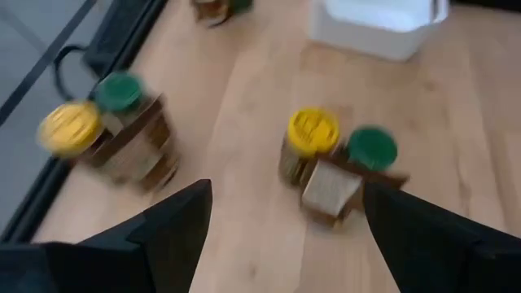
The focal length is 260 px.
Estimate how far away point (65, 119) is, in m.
0.238
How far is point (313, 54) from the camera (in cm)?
42.8
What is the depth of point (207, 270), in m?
0.283
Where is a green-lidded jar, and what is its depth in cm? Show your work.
Pixel: (372, 150)
Edge pixels: (350, 136), (395, 159)
Size in the image = sqrt((395 - 350)**2 + (159 - 136)**2) = 51 px
Real size ~ 4.3 cm
Depth = focal length * real size / size in the image = 260 * 4.3 / 51 = 21.9 cm
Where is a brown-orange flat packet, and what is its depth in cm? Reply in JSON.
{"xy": [330, 186], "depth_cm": 22.6}
